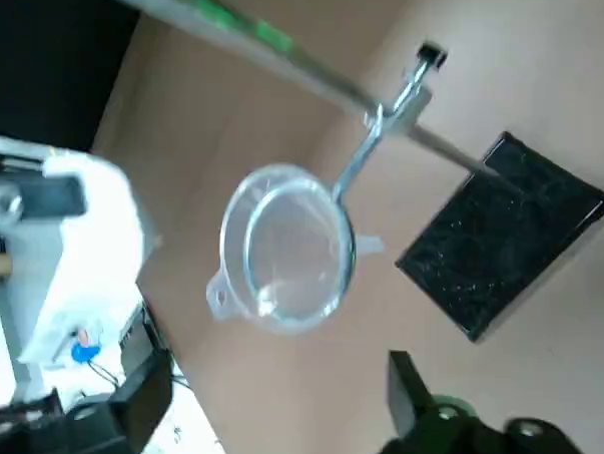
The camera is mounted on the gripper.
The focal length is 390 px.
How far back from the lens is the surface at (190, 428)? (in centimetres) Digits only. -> 79.1
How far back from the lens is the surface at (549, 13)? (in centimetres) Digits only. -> 43.0
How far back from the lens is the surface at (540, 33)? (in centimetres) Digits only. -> 43.5
